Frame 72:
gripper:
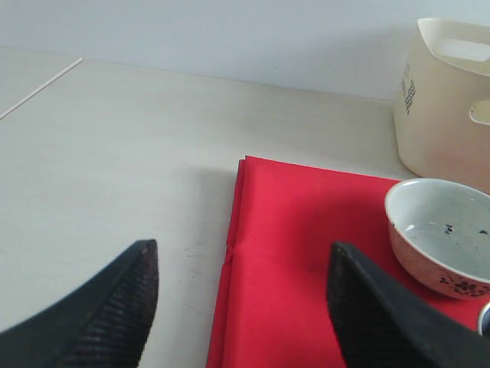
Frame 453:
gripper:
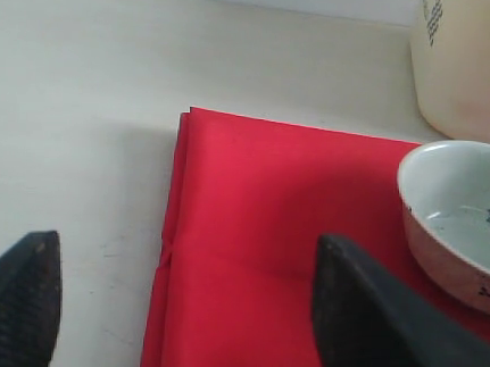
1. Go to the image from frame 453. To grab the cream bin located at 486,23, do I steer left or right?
Right.
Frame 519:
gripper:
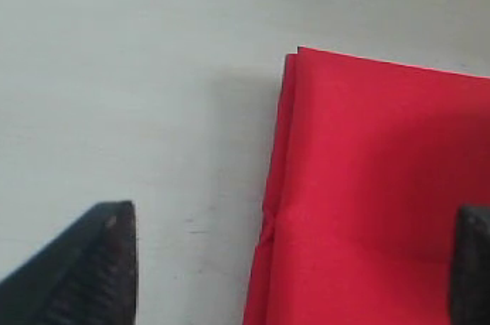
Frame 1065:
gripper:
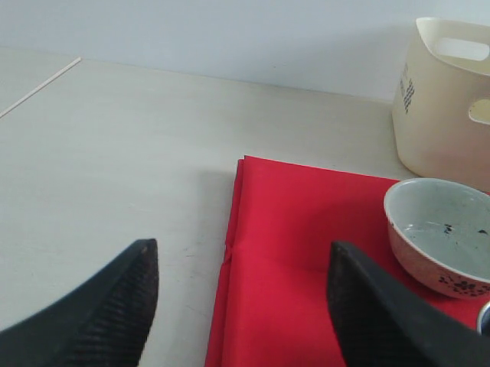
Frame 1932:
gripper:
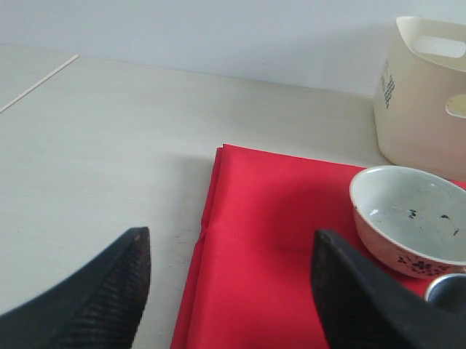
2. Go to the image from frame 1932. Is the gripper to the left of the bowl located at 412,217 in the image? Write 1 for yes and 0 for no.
1
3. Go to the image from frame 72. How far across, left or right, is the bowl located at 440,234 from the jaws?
Right by 7.4 in.
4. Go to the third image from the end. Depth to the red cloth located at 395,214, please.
Approximately 13.5 in.
